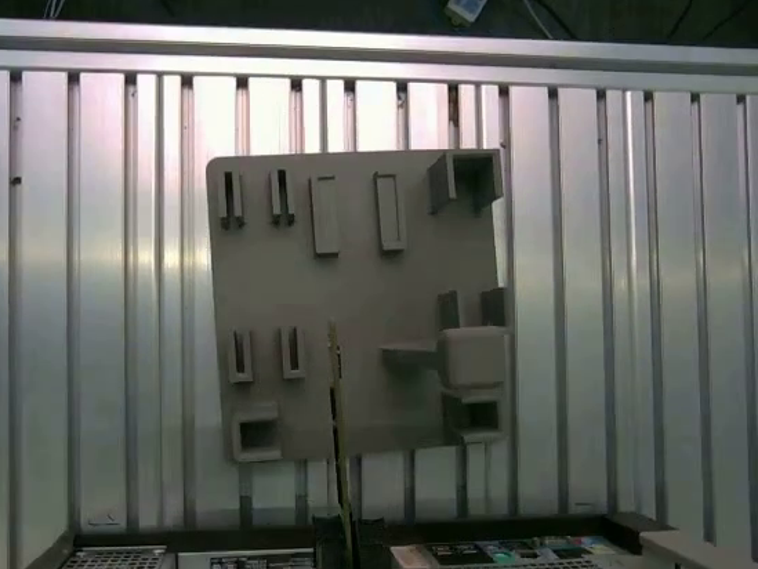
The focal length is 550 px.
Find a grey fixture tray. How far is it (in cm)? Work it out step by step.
Pixel: (373, 243)
Edge pixels: (353, 154), (365, 450)
Size in the image = sqrt((365 - 353)^2 + (450 - 154)^2) = 296 px
True size ≈ 21.3 cm
Depth = focal length * true size / size in the image = 550 * 21.3 / 296 = 39.6 cm
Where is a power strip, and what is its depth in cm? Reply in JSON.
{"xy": [464, 15], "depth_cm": 125.3}
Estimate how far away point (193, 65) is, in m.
0.393
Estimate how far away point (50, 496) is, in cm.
37.6
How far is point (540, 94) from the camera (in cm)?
41.6
